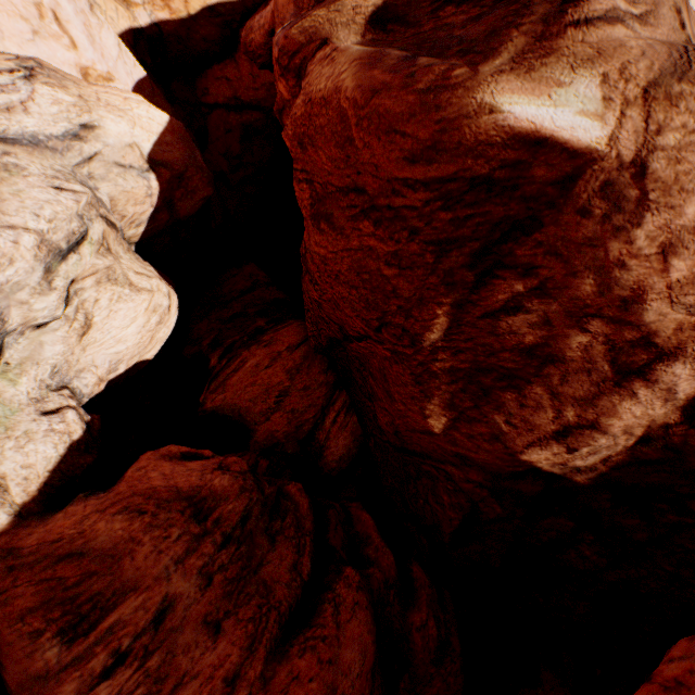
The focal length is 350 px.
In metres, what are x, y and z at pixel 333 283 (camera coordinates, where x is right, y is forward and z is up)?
(-0.33, 8.34, 1.52)

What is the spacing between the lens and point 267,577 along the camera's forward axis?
6086 millimetres

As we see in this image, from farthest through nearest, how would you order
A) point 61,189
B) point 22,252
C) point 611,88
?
point 61,189 > point 22,252 > point 611,88

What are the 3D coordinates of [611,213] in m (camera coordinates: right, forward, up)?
(3.73, 4.90, 1.89)

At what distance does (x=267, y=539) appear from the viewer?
6.78 meters

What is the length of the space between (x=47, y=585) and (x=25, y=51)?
12624 mm

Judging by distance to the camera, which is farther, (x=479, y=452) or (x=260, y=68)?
(x=260, y=68)

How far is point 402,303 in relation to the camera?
7109mm

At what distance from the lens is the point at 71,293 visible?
23.9 ft

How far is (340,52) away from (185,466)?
9.21m

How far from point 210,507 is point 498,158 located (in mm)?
7575

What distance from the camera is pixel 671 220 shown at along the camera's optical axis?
15.6 feet

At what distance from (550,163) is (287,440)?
10.8 metres

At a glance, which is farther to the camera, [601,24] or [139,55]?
[139,55]

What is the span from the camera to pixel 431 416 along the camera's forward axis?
768cm

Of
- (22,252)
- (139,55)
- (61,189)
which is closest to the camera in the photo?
(22,252)

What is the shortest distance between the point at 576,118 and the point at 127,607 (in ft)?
30.0

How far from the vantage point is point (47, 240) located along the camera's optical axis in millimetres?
6367

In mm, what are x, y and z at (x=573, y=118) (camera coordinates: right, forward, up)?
(3128, 4801, 3158)

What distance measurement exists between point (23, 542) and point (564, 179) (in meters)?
9.38

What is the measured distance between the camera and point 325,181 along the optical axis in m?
7.87

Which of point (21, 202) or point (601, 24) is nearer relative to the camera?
point (601, 24)

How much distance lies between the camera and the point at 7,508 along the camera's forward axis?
17.2 ft
